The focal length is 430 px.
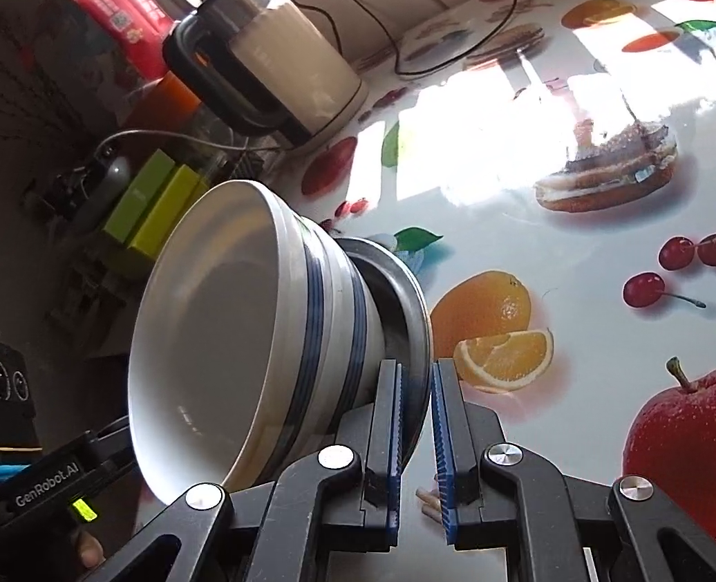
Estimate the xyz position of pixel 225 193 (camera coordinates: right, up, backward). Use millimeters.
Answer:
(-49, 34, -147)

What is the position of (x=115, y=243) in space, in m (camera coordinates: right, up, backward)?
(-0.374, 0.065, -0.575)

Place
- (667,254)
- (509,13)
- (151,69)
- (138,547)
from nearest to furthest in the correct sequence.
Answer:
(138,547) < (667,254) < (509,13) < (151,69)

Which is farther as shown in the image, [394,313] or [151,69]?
[151,69]

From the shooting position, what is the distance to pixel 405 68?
19.00 inches

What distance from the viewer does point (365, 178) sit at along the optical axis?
388 mm

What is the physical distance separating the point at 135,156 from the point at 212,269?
570mm

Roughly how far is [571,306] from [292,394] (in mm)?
151

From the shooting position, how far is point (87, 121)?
0.77 m

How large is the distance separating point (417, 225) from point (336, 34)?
0.48 m

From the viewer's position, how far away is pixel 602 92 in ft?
0.78

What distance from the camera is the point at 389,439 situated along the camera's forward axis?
0.09 meters

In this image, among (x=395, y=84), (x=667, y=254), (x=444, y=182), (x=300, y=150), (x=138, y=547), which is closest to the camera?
(x=138, y=547)

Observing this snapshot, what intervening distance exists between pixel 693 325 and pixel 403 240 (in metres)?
0.20

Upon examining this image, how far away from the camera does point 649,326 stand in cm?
15.6

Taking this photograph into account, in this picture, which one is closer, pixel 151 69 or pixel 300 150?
pixel 300 150

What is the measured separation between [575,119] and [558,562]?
0.28 m

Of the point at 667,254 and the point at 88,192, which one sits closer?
the point at 667,254

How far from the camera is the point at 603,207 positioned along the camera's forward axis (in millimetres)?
202

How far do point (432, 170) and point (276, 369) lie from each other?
26.6 centimetres

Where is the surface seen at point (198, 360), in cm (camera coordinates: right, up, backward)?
(-6.7, -2.9, -16.7)

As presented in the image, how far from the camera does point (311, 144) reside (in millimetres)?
510

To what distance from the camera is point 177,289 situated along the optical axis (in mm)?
173
